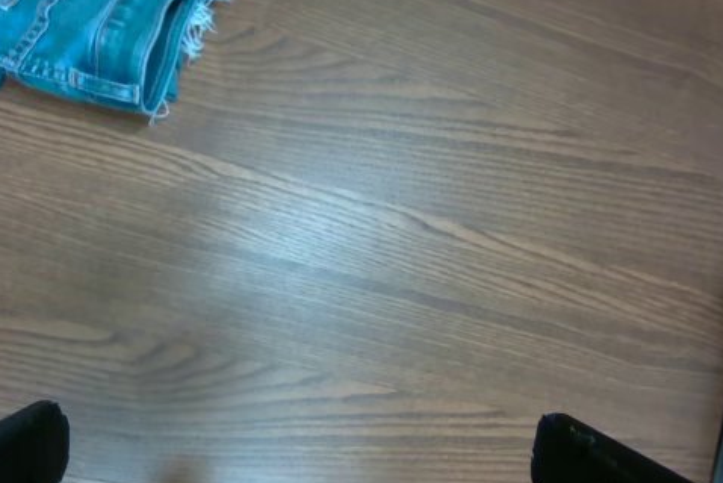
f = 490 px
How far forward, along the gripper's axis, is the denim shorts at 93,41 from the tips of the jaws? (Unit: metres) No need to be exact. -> ~0.29 m
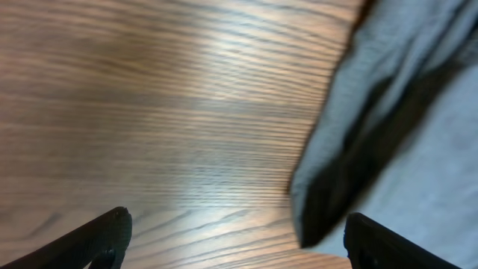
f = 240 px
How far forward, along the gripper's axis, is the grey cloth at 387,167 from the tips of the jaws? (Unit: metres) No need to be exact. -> ~0.11 m
